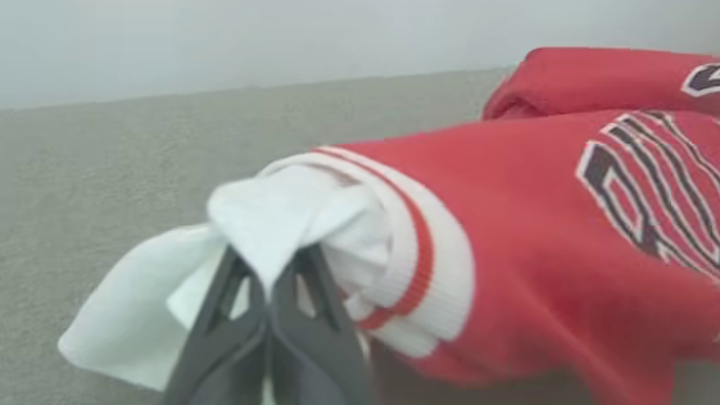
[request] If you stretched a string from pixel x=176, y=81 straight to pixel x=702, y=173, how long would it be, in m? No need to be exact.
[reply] 0.47 meters
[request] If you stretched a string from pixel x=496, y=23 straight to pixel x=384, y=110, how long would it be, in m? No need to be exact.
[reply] 0.32 meters
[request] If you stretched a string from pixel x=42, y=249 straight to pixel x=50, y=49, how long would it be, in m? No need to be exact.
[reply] 0.33 meters
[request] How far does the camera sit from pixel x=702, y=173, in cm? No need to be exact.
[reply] 22 centimeters
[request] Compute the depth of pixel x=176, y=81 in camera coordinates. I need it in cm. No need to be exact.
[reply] 57 centimeters
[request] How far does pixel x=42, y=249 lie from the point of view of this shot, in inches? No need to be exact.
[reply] 10 inches
